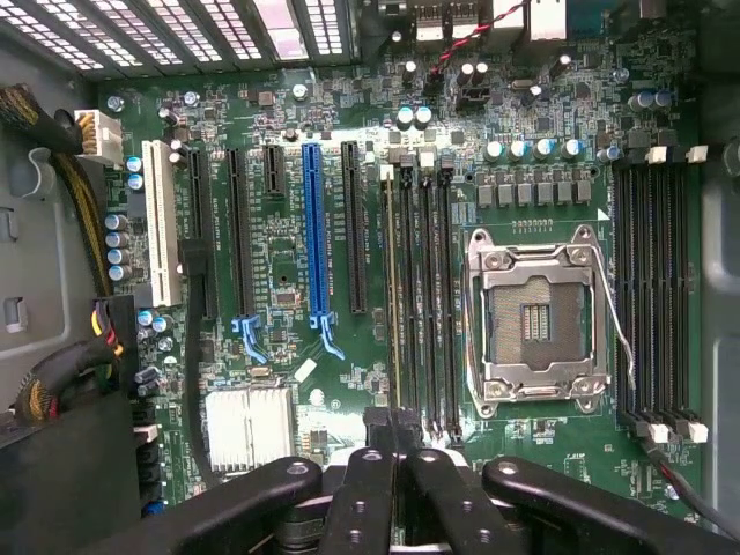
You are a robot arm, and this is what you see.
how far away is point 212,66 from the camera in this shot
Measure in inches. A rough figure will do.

9 inches.

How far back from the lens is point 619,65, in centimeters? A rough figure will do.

24 centimeters.

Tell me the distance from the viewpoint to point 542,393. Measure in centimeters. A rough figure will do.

25 centimeters.

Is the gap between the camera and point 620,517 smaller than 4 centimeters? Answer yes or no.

No.

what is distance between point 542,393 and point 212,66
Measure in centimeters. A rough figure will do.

25 centimeters.

